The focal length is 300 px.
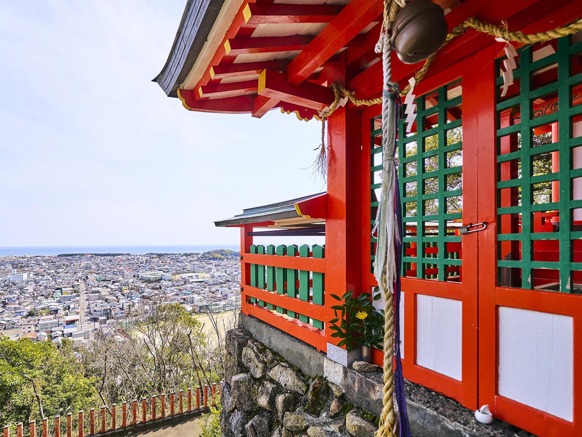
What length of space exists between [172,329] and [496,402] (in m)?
12.1

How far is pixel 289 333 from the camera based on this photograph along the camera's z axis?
3.11 metres

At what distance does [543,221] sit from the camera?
3631 mm

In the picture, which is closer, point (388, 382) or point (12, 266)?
point (388, 382)

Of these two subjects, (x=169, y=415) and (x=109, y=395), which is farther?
(x=109, y=395)

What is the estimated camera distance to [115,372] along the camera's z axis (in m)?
11.7

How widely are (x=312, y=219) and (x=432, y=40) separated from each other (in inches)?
79.0

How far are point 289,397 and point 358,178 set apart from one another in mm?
2011

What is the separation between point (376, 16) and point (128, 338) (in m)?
13.5

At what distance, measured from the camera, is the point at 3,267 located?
42.0 metres

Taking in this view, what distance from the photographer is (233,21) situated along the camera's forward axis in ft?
6.11

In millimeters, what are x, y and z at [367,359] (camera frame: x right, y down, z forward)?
(566, 1074, 2394)

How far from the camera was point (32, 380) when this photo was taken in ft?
28.7

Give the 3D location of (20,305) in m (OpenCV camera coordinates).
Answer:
(-23.86, 7.70, 24.36)

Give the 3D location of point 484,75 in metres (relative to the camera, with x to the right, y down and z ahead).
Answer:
(1.07, -0.80, 1.82)

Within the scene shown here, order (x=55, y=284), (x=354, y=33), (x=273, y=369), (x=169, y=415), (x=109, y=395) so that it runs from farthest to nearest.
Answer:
(x=55, y=284) > (x=109, y=395) > (x=169, y=415) > (x=273, y=369) > (x=354, y=33)

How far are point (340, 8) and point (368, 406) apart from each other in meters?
2.64

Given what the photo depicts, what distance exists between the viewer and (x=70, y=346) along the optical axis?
1343cm

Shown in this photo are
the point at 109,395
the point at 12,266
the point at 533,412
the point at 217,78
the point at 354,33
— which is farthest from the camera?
the point at 12,266

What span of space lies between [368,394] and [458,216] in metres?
1.42

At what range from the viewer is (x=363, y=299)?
7.94 ft

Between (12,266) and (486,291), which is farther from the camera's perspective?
(12,266)

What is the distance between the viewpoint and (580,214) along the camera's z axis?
349 centimetres
